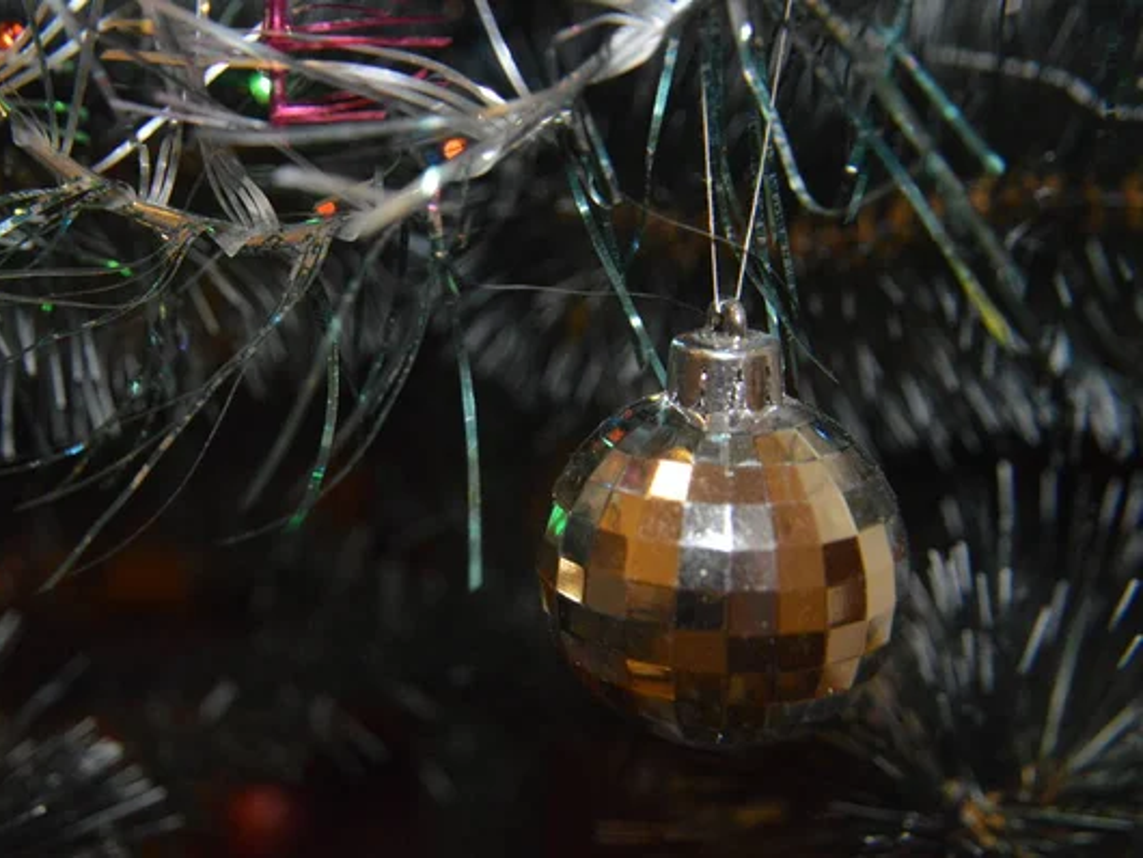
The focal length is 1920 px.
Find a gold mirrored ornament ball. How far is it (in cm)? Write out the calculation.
Position in the image: (721, 550)
Endpoints: (721, 313), (725, 740)
Size in the image = √((725 - 721)² + (740 - 313)²) = 427 px
Physical size ≈ 5.9 cm
Depth = focal length · physical size / size in the image = 1920 · 5.9 / 427 = 26.5 cm
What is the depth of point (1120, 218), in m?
0.344
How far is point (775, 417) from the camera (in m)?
0.271
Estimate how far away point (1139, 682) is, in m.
0.348
